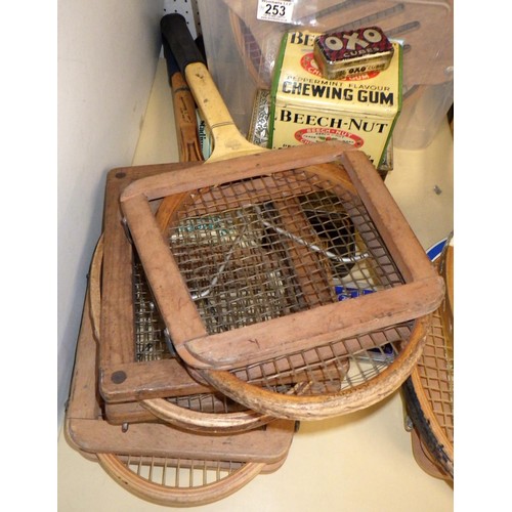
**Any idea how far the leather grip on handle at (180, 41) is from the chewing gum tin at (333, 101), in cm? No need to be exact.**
The distance is about 32 centimetres.

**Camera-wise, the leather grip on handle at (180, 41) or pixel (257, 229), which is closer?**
Pixel (257, 229), by the look of it.

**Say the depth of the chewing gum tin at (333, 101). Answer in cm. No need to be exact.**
Roughly 107 centimetres.

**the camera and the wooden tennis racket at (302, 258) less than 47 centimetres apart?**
Nope.

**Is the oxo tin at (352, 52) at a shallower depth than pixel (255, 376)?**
Nope.

